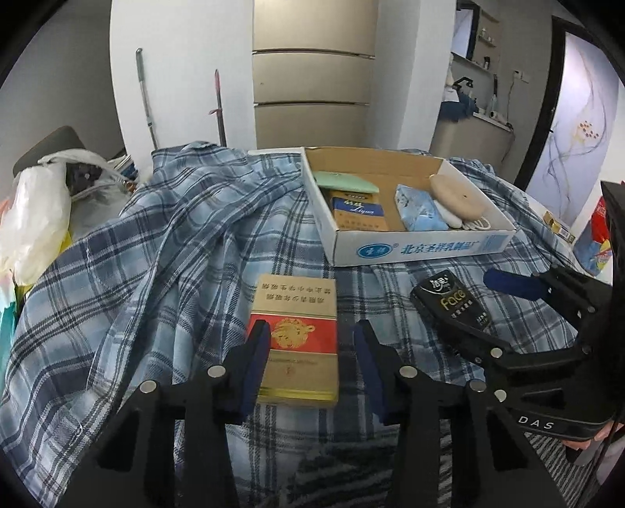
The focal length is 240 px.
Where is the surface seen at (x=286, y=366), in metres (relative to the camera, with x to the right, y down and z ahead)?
(-0.015, 0.057, 0.125)

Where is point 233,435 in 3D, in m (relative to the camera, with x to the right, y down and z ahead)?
(-0.047, 0.102, 0.111)

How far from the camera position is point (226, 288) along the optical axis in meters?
0.170

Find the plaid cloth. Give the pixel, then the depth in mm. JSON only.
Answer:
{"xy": [164, 250], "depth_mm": 172}

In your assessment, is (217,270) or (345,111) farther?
(345,111)

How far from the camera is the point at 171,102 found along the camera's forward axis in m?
1.034

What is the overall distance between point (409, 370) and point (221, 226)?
191 millimetres

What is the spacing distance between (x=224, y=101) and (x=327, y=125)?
28.55 inches

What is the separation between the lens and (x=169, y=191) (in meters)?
0.244

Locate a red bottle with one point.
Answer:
(597,222)

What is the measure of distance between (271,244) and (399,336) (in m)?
0.136

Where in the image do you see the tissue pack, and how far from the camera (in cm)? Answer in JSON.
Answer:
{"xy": [449, 303], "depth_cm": 16.1}

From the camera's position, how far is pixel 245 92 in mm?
1144

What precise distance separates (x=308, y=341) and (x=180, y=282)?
11.1 centimetres

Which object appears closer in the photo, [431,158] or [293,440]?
[293,440]

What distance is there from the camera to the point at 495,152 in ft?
4.091

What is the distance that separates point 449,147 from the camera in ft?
3.942

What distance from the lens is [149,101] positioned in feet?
3.170

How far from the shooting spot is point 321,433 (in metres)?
0.118

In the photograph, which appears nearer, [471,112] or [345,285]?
[345,285]

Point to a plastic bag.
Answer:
(31,218)
